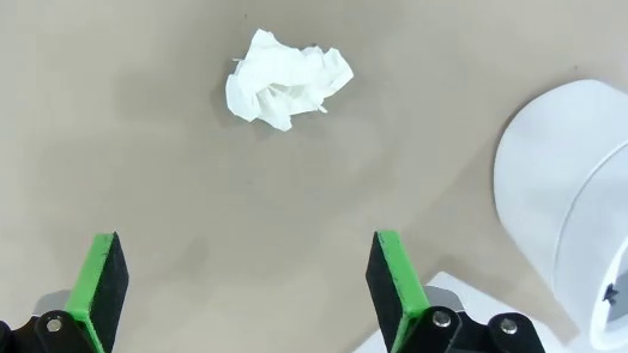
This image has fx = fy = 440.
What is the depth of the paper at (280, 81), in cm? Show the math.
Physical span ~ 5.9 cm
Edge pixels: (234, 68), (331, 96)
Span in pixels = sqrt((331 - 234)**2 + (96 - 68)**2) = 101 px
Distance from the camera = focal length * physical span / span in pixels = 440 * 5.9 / 101 = 25.7 cm
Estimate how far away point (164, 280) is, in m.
0.32
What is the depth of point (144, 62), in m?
0.25
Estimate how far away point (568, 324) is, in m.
0.40
